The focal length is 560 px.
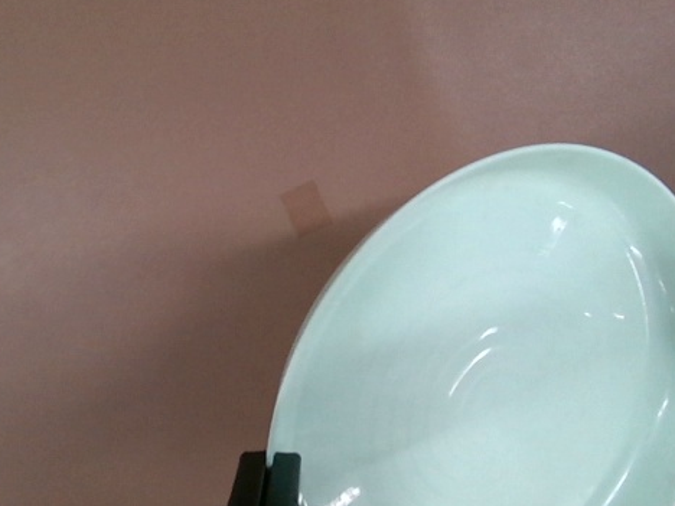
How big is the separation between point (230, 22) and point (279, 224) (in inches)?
4.84

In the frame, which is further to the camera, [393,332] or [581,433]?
[581,433]

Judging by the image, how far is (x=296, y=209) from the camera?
13.70 inches

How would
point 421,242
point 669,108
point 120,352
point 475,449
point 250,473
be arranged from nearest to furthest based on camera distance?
point 250,473 < point 421,242 < point 475,449 < point 669,108 < point 120,352

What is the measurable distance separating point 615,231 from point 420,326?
0.246ft

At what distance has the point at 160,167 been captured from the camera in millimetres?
347

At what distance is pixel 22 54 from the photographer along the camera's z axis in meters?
0.34

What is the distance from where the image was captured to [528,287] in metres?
0.18

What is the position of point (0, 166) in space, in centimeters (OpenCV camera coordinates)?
(-21.9, -5.6, 35.1)

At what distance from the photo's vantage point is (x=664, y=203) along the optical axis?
0.596ft

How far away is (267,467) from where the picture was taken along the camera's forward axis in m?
0.15

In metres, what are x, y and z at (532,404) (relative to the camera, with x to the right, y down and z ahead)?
(0.068, 0.053, 0.197)

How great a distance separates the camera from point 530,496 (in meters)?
0.20

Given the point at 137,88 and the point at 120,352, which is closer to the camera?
the point at 137,88

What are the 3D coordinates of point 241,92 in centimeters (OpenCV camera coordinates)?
(-5.8, -9.6, 33.7)

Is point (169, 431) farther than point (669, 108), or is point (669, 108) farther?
point (169, 431)

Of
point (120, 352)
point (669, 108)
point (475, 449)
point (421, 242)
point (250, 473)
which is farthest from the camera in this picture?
point (120, 352)

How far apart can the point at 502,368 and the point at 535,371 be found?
0.046 ft

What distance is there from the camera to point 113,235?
0.36 metres

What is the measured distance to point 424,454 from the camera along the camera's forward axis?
18.5cm

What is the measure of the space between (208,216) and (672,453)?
26.8cm

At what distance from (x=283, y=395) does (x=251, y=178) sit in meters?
0.21

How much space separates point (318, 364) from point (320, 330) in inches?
0.46
